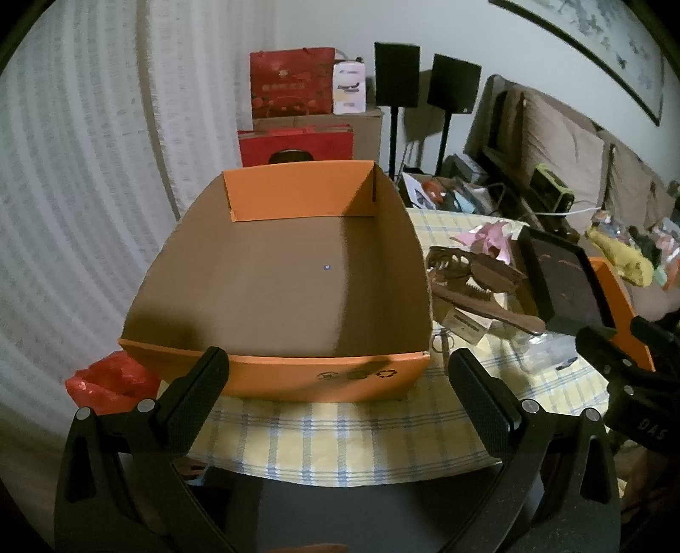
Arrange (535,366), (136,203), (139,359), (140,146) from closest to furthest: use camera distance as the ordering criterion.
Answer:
(139,359)
(535,366)
(140,146)
(136,203)

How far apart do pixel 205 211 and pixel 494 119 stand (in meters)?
1.148

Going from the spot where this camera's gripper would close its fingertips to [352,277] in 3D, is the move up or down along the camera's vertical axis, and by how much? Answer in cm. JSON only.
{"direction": "up", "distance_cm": 3.1}

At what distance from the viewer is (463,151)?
103.9cm

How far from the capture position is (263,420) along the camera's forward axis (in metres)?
0.197

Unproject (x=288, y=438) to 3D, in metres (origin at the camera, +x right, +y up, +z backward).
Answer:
(-0.042, -0.138, -0.187)

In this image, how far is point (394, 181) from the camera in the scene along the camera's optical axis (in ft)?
3.261

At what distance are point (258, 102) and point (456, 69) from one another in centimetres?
67.7

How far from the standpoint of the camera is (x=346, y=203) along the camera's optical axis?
15.17 inches

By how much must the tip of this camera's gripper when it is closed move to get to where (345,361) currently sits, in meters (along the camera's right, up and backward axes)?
(0.004, -0.014, -0.011)

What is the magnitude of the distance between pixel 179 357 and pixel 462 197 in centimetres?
82.7

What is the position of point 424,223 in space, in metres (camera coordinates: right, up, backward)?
(0.138, 0.080, -0.401)

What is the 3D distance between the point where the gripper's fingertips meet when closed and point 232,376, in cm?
8.7

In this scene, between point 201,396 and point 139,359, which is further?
point 139,359

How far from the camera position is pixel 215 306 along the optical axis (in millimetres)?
283

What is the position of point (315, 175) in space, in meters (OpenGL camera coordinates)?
(-0.033, 0.140, -0.355)

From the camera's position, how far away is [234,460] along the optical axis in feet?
0.551

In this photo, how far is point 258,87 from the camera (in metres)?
0.545

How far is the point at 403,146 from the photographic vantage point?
1050 mm

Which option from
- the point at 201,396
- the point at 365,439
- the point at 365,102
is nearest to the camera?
the point at 201,396

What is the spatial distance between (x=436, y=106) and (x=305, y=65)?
0.525m

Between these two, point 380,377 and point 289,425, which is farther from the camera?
point 289,425

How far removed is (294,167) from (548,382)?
42.8cm

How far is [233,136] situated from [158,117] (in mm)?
224

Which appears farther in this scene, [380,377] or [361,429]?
[361,429]

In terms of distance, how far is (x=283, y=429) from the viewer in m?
0.192

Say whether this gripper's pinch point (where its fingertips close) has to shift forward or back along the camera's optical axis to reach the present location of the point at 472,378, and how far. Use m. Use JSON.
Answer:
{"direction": "back", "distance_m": 0.053}
